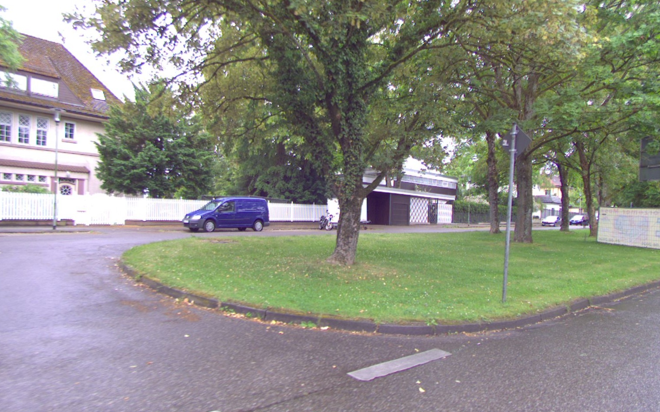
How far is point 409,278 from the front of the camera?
937 cm

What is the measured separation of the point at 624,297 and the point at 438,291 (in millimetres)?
4309

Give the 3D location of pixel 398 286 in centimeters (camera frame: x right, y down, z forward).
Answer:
(129, 150, 835)

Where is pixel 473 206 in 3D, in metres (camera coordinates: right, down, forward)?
(16.55, 0.09, 51.60)

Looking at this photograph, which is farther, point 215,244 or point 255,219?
point 255,219

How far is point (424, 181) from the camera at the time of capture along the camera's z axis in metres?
55.4

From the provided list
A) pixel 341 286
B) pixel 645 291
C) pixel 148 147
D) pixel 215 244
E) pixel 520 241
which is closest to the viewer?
pixel 341 286

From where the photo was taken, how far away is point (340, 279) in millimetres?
8749

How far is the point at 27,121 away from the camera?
26.0m

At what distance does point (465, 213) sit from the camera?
5075cm

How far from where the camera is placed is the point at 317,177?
34476mm

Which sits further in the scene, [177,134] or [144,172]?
[177,134]

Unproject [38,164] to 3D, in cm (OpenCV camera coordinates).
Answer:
(-1805, -249, 2608)

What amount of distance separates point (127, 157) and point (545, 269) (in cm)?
2338

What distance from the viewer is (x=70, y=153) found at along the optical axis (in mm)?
27540

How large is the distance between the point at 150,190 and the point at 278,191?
984 centimetres

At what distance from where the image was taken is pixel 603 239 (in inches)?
890

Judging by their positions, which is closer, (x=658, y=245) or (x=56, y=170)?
(x=658, y=245)

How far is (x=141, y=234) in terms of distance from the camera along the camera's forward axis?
56.2 feet

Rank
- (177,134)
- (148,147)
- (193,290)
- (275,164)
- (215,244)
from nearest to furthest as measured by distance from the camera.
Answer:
(193,290) → (215,244) → (148,147) → (177,134) → (275,164)

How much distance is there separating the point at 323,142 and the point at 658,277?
9214 millimetres

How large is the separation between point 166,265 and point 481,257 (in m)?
9.92

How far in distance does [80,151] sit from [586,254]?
28643mm
